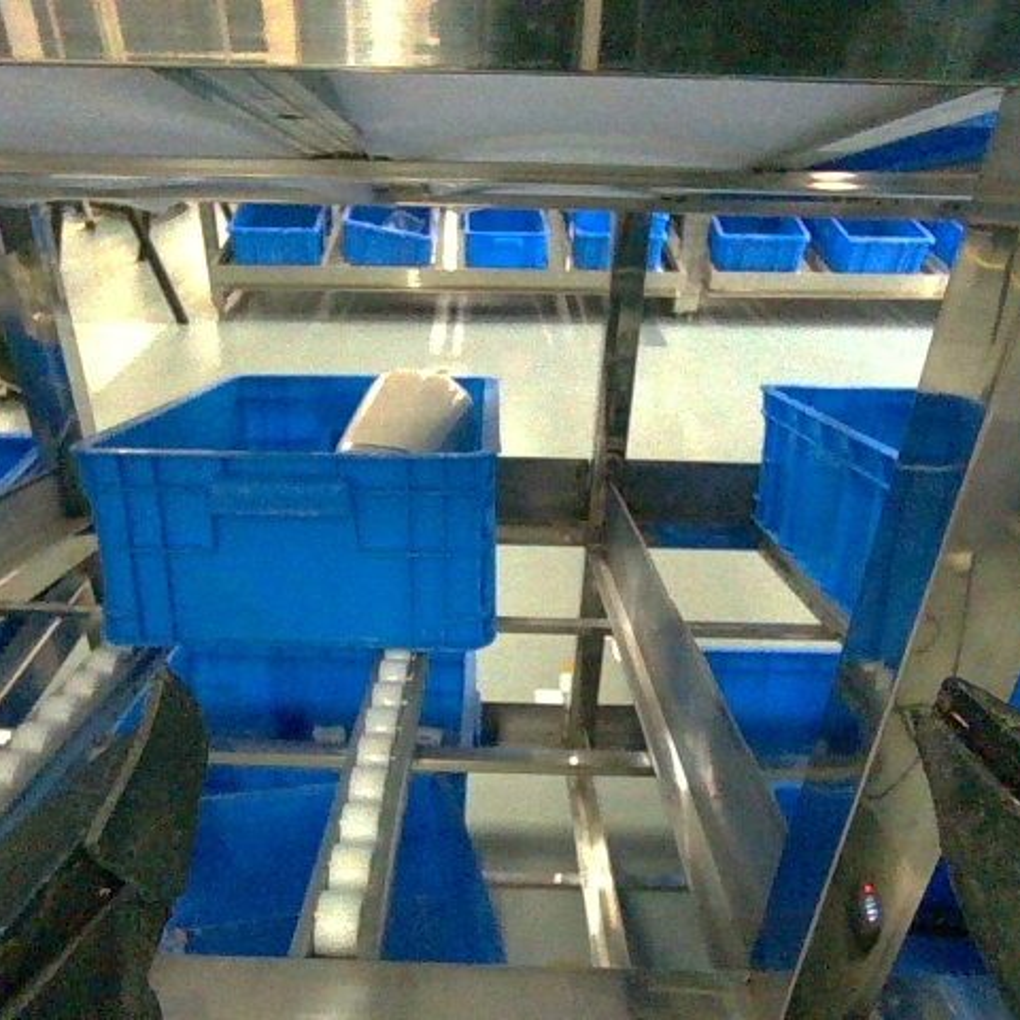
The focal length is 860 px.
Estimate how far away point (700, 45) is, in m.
0.178
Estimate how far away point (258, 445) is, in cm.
101.7
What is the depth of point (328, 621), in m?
0.677
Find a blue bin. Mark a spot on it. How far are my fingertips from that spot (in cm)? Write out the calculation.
Where the fingertips would meet: pixel (562, 723), depth ~ 10.0 cm
Blue bin: pixel (245, 532), depth ~ 64.9 cm
Forward = object depth - fingertip depth = 64.9 - 10.0 = 54.9 cm
Right of the fingertips ~ -19.1 cm
Down from the fingertips ~ -2.0 cm
Distance = sqrt(forward**2 + right**2 + down**2) = sqrt(54.9**2 + (-19.1)**2 + (-2.0)**2) = 58.2 cm
